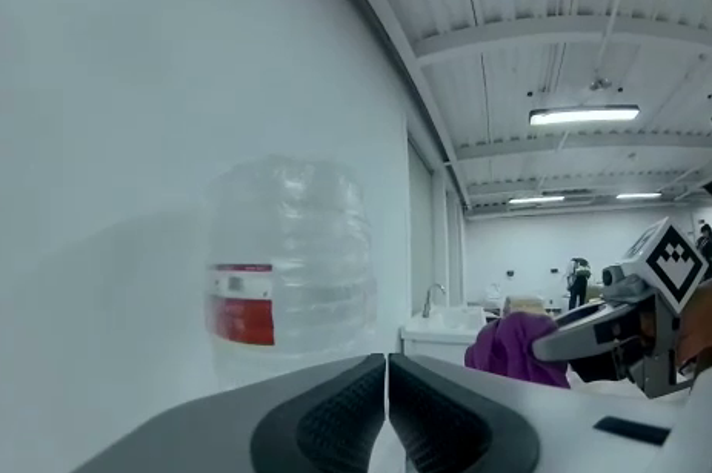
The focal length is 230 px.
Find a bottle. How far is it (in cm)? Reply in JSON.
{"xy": [289, 275], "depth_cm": 28.8}
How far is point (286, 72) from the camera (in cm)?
66.2
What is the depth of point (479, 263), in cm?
547.7
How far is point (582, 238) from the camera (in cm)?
448.3
